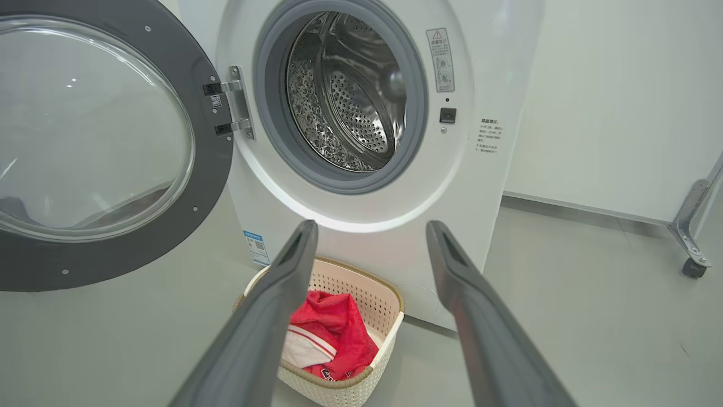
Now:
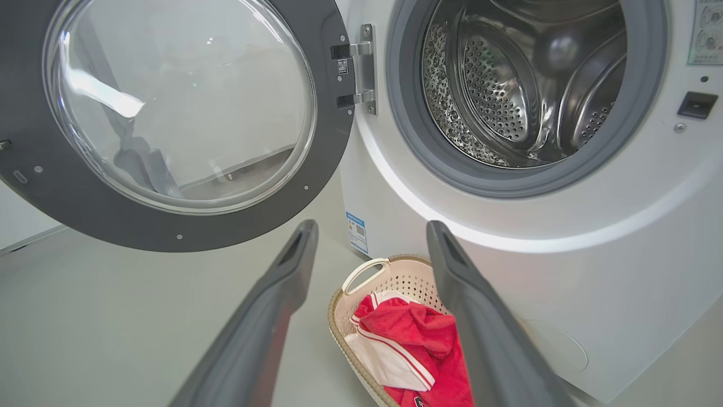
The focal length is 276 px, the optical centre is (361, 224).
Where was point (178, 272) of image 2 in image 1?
[63, 324]
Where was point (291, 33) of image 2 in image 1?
[162, 77]
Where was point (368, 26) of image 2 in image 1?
[235, 67]
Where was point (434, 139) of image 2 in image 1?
[308, 156]
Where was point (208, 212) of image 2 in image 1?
[95, 240]
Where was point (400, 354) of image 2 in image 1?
[302, 335]
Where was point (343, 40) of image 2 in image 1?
[214, 80]
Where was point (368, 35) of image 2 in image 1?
[236, 75]
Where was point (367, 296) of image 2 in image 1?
hidden
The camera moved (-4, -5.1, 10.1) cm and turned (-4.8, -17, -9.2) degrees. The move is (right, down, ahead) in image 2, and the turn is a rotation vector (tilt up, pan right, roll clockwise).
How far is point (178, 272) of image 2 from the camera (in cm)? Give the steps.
In image 1: (63, 324)
Lens distortion: too large to triangulate
Depth: about 74.8 cm
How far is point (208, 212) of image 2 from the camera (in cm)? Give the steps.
In image 1: (95, 240)
Lens distortion: too large to triangulate
Depth: about 39.6 cm
